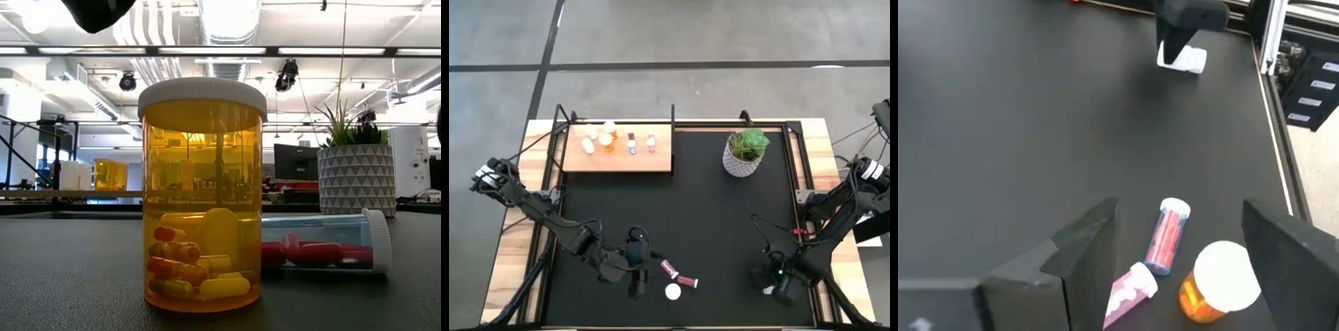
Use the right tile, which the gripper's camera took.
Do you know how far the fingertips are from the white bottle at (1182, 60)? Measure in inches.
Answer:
Looks like 13.7 inches.
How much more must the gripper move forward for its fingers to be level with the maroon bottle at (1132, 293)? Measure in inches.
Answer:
Looks like 3.7 inches.
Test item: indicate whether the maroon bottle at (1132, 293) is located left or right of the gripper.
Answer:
My answer: left.
